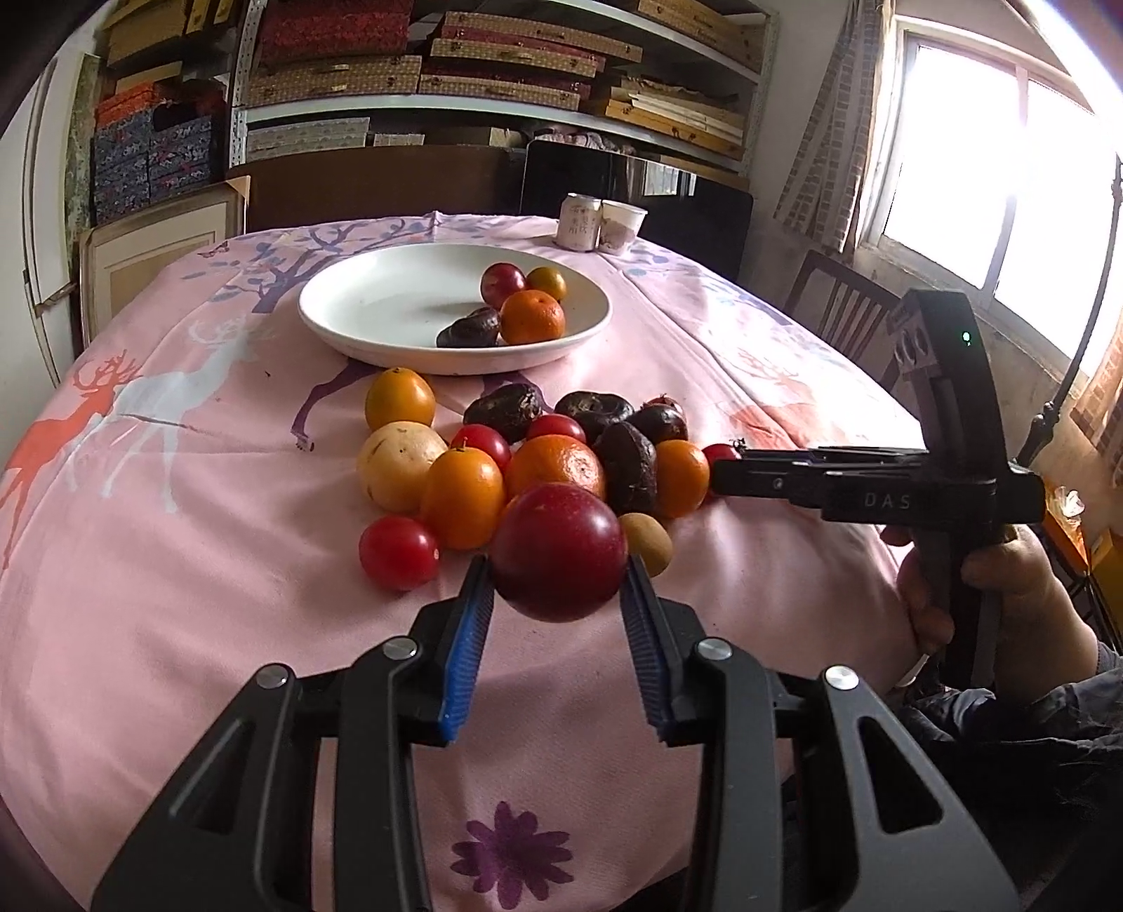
1. Suppose the wrist-camera picture is spun 180 degrees. Of the paper cup near (620, 226) or the dark red plum near (556, 553), which ends up closer to the image's bottom?
the paper cup
2. Suppose a haze effect is added that grows stronger toward the bottom of the picture; which of the dark red plum near (556, 553) or the paper cup near (620, 226) looks hazier?
the dark red plum
3. A robot ignoring depth compares the image sizes of the can near (580, 222) and the dark purple fruit near (469, 328). Would it underestimate or overestimate the true size of the can near (580, 222) relative to the dark purple fruit near (469, 328)?
underestimate
